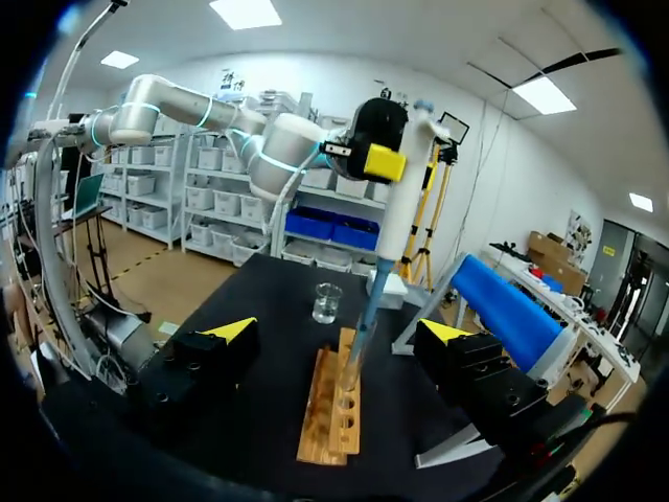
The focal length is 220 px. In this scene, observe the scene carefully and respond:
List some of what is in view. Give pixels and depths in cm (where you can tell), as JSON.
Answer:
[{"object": "pipette", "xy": [393, 209]}, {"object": "rack", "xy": [336, 403], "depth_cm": 23.2}, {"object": "glass beaker", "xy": [326, 302]}]

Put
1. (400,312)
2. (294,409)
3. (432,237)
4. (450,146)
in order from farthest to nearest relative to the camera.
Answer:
(432,237), (450,146), (400,312), (294,409)

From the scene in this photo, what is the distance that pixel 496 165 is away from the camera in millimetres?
2164

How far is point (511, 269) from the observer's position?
5.306ft

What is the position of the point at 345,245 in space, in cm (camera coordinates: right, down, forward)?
(5.6, 0.7, 193.3)

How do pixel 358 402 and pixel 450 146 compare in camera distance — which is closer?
pixel 358 402

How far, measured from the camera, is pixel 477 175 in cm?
218.7

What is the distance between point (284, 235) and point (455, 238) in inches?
77.47

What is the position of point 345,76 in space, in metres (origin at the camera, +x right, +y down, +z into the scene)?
(0.072, -1.899, 1.978)

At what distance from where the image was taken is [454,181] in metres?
2.251

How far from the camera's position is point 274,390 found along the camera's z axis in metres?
0.304

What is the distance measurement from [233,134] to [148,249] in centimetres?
237.6

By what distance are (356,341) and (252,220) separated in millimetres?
1976

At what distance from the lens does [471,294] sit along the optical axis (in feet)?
1.041

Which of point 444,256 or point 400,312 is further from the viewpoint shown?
point 444,256

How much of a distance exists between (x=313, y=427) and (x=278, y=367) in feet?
0.477

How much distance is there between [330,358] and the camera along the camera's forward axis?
391mm

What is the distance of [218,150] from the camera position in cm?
182.5
